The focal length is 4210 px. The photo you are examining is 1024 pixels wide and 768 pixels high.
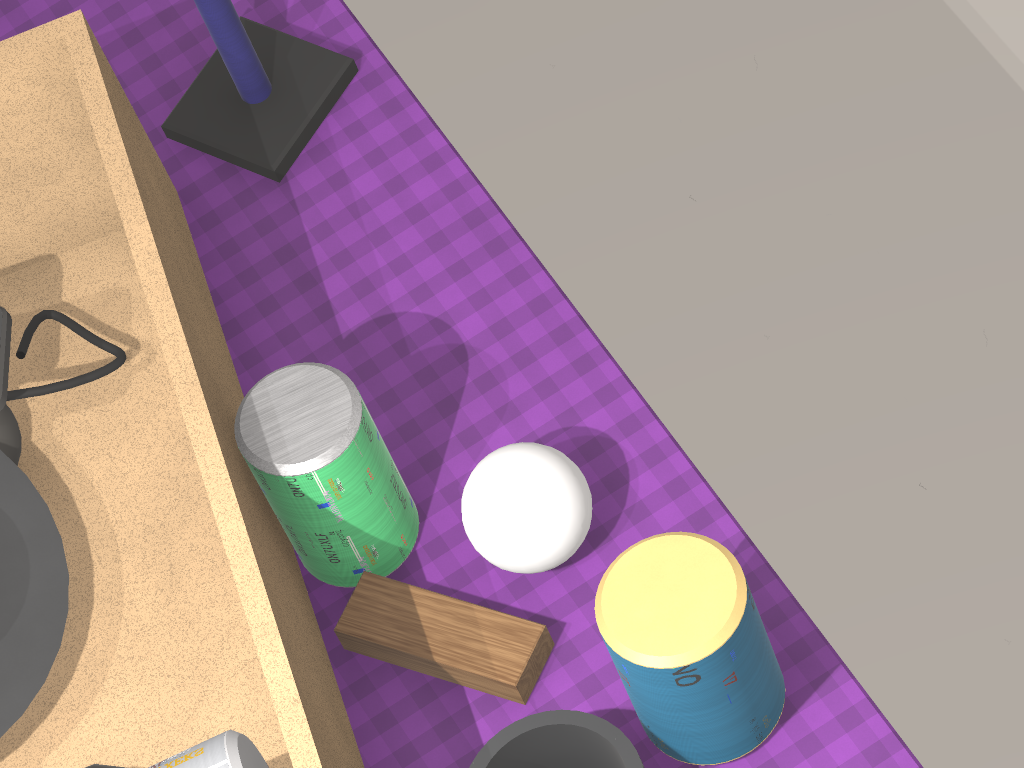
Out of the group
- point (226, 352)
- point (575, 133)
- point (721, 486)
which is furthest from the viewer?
point (575, 133)

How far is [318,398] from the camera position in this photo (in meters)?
2.10

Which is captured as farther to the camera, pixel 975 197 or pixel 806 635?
pixel 975 197

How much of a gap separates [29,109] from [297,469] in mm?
287

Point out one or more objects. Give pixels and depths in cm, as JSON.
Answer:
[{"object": "can", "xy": [690, 647], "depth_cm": 198.6}]

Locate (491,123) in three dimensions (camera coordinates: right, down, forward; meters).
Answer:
(-0.015, -0.196, 3.172)

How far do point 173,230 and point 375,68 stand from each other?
7.38 inches

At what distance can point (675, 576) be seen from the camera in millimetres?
2009

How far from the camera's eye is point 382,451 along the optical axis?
2125 millimetres

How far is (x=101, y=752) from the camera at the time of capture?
2.16 m

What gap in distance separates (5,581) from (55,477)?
0.355 feet

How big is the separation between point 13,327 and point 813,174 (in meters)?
0.91

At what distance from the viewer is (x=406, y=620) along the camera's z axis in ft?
7.00

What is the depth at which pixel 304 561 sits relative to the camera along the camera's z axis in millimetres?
2173

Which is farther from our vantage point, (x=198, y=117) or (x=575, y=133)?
(x=575, y=133)

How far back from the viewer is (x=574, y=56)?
3187 millimetres

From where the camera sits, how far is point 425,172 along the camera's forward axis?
2.31 metres

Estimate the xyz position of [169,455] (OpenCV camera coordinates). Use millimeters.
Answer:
(-183, 38, 2247)
